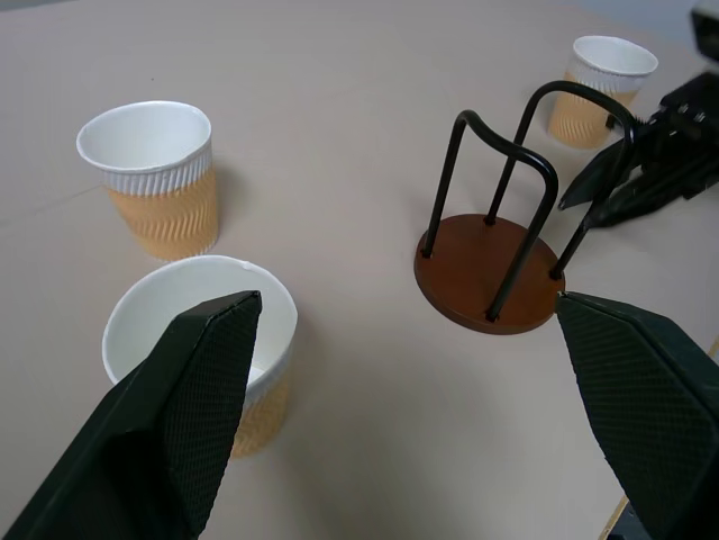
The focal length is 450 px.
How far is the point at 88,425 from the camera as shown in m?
0.060

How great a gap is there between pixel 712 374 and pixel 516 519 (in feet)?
0.589

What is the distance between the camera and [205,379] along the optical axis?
7.2 centimetres

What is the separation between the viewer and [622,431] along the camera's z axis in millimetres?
78

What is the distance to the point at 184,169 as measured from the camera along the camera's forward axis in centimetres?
23.7

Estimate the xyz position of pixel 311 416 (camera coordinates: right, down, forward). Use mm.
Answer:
(-25, 76, 232)

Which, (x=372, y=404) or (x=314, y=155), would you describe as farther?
(x=314, y=155)

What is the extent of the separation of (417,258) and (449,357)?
7.1 centimetres

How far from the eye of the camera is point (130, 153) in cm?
26.4

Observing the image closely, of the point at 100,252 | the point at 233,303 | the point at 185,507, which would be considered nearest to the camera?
the point at 185,507

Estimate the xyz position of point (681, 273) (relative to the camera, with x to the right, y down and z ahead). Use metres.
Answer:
(0.234, 0.002, 0.318)

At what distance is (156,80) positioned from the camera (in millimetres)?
447

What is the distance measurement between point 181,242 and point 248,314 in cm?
20.0

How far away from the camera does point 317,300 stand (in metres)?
0.282

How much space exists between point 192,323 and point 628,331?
0.250 feet

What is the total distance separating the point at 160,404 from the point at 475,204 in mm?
323

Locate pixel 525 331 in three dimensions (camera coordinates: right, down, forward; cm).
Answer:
(10.2, 3.7, 27.3)

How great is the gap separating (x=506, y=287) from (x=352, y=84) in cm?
31.1

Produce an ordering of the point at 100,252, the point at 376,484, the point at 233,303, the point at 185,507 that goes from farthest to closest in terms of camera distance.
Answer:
the point at 100,252 → the point at 376,484 → the point at 233,303 → the point at 185,507

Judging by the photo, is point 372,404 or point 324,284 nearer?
point 372,404

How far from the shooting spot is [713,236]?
13.60 inches

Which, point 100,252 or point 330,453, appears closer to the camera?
point 330,453

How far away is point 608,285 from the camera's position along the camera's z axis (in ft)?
1.015
